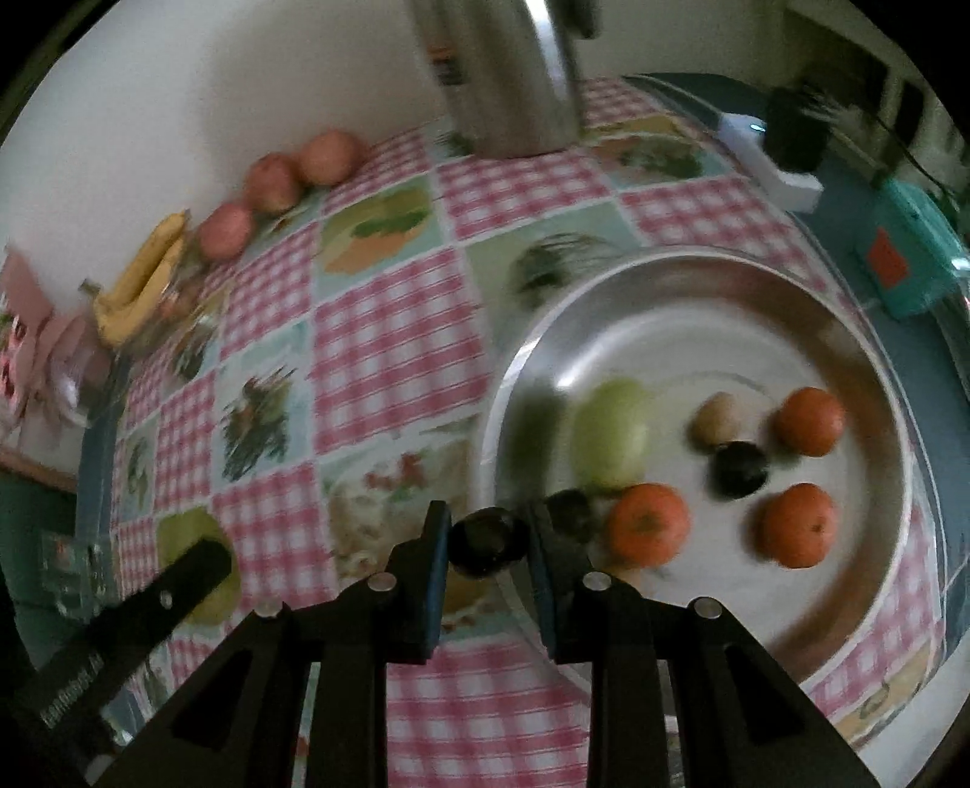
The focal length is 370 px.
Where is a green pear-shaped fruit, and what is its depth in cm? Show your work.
Location: (610, 434)
Opposite edges: (607, 492), (610, 380)
Size in the image = √((610 − 607)² + (492 − 380)²) = 112 px
True size ≈ 4.8 cm
Distance = focal length × true size ÷ size in the image = 370 × 4.8 ÷ 112 = 15.9 cm
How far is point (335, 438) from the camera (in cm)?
22.2
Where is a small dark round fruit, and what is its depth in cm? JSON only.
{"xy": [485, 541], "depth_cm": 10.6}
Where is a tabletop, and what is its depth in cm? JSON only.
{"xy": [388, 340], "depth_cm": 23.4}
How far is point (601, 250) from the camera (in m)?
0.214
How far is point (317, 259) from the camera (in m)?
0.287
